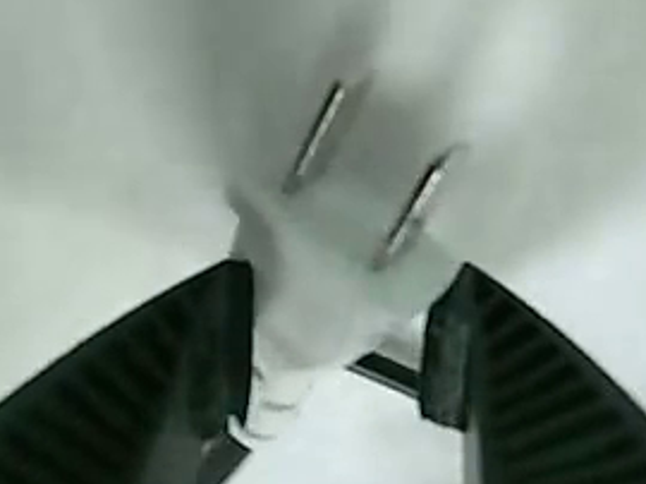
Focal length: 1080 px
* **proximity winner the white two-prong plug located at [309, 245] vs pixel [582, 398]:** pixel [582, 398]
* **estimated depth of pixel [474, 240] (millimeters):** 126
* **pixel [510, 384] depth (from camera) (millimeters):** 108
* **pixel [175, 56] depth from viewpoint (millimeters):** 117
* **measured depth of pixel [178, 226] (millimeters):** 130
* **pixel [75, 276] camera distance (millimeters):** 137
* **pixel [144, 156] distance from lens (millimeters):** 125
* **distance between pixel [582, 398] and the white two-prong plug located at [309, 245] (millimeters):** 37
